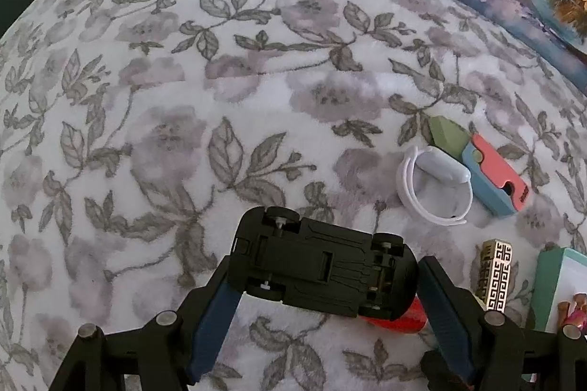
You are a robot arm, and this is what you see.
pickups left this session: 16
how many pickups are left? There are 16 pickups left this session.
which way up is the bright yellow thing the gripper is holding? The thing in the gripper is black, not yellow, and its underside is facing the camera.
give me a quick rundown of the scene A black gripper is holding a toy car with its underside showing, above a pale cloth printed with grey flowers and leaves. To the right on the cloth are a white ring-shaped item, a green, blue and red piece, and a small cream block with a dark maze-like pattern. Something red is partly hidden beneath the gripper.
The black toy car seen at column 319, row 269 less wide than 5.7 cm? Yes.
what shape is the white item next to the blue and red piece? roughly a ring
